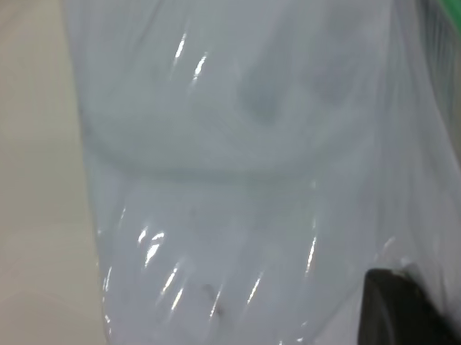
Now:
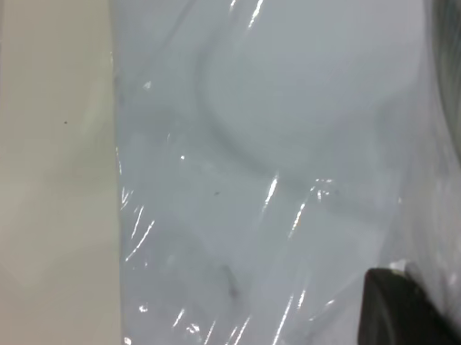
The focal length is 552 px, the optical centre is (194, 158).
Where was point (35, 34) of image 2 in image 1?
out of view
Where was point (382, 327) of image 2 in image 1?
on the gripper
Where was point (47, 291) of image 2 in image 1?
out of view
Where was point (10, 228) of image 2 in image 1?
out of view
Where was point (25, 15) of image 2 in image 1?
out of view
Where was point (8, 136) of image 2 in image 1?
out of view
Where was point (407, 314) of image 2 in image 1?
on the gripper
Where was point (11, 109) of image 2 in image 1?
out of view
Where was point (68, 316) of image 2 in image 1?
out of view
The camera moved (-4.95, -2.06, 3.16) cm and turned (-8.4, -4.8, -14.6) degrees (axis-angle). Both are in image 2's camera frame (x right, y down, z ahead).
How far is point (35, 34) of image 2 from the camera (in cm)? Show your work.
Same point in image 1: out of view, so can't triangulate
Depth by eye ~ 34.3 cm
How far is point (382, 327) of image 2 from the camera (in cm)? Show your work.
Same point in image 1: it moves with the camera, so can't triangulate
Depth by eye ~ 10.1 cm
